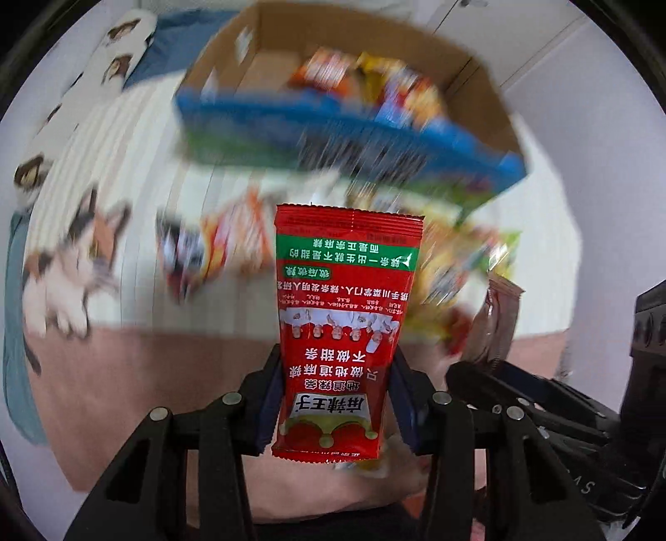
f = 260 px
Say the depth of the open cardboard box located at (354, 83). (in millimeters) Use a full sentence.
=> Seen from the camera, the open cardboard box located at (354, 83) lies at a depth of 261 millimeters.
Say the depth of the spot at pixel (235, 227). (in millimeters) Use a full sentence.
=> Seen from the camera, the spot at pixel (235, 227) lies at a depth of 209 millimeters.
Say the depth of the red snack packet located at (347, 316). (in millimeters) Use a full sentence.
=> Seen from the camera, the red snack packet located at (347, 316) lies at a depth of 95 millimeters.
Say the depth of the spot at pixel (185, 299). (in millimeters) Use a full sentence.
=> Seen from the camera, the spot at pixel (185, 299) lies at a depth of 193 millimeters.
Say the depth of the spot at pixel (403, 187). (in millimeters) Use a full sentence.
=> Seen from the camera, the spot at pixel (403, 187) lies at a depth of 240 millimeters.
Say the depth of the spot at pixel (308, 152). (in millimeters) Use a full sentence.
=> Seen from the camera, the spot at pixel (308, 152) lies at a depth of 200 millimeters.
